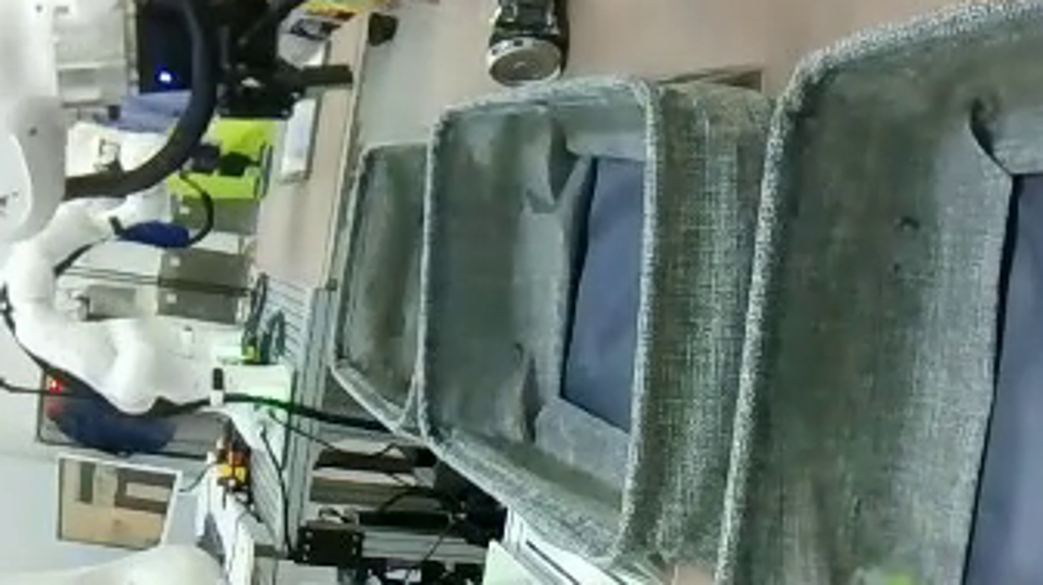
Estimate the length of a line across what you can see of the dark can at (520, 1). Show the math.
True size ≈ 6.0 cm
Opposite edges: (487, 1), (564, 1)
Size in the image = 564 - 487 = 77 px
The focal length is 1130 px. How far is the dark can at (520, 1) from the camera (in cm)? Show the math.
Distance from the camera = focal length * true size / size in the image = 1130 * 6.0 / 77 = 88.1 cm
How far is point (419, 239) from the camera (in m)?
1.064
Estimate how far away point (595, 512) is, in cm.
55.2
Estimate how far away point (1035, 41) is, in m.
0.304
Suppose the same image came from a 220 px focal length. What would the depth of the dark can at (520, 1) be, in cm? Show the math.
Distance from the camera = focal length * true size / size in the image = 220 * 6.0 / 77 = 17.1 cm
